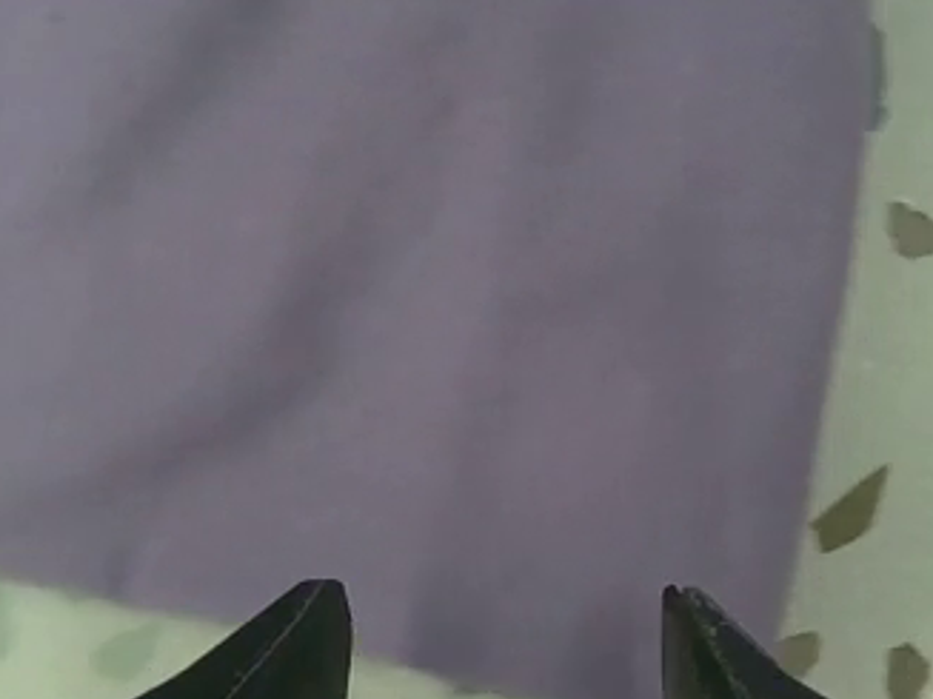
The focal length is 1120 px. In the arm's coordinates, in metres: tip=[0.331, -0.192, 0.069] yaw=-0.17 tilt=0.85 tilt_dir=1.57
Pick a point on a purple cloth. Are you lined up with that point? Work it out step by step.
Purple cloth: pixel (218, 166)
Going straight down, the gripper lands at: (569, 556)
Gap right in the picture: about -0.068 m
Gap up in the picture: about 0.072 m
Picture right, in the arm's axes = (cos(yaw), sin(yaw)) = (cos(-0.17), sin(-0.17)) = (0.986, -0.169)
Picture up, in the arm's axes = (-sin(yaw), cos(yaw)) = (0.169, 0.986)
Move = gap right * picture right + gap up * picture up = -0.068 * (0.986, -0.169) + 0.072 * (0.169, 0.986) = (-0.055, 0.082) m
Goal = tip + move = (0.331, -0.192) + (-0.055, 0.082) = (0.276, -0.110) m
Length of the move = sqrt((-0.055)^2 + 0.082^2) = 0.099 m
Lined up (within 0.02 m)? 0.099 >= 0.02, so no
